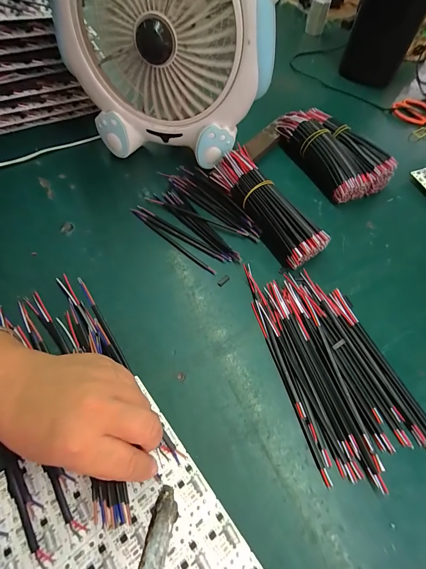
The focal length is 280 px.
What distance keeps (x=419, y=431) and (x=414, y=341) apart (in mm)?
92

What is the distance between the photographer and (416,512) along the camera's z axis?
228 millimetres

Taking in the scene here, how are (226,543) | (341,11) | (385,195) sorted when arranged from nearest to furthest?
(226,543) < (385,195) < (341,11)

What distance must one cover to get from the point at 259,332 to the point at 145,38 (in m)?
0.33

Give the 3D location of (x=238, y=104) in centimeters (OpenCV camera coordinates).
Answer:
(3.1, -22.3, 35.2)

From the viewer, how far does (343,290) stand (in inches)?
13.13

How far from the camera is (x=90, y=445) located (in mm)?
172

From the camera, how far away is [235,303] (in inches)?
12.25

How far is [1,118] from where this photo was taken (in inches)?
16.77

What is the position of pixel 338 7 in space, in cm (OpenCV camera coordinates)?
(33.7, -73.8, 75.8)

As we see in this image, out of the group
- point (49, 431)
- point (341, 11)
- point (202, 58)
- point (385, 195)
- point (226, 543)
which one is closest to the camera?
point (49, 431)

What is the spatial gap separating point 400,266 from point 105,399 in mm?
360

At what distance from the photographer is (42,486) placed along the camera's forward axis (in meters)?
0.22

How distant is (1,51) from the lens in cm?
38.1

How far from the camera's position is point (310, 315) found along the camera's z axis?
1.003 ft

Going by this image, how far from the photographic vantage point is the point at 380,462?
240mm

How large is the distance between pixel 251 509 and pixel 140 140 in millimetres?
450

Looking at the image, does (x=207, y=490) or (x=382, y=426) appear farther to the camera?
(x=382, y=426)

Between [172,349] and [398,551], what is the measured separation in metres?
0.24

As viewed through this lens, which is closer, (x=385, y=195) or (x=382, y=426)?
(x=382, y=426)

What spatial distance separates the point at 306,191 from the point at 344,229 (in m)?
0.08

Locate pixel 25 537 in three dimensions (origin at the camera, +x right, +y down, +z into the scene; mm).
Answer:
(-136, 183, 205)
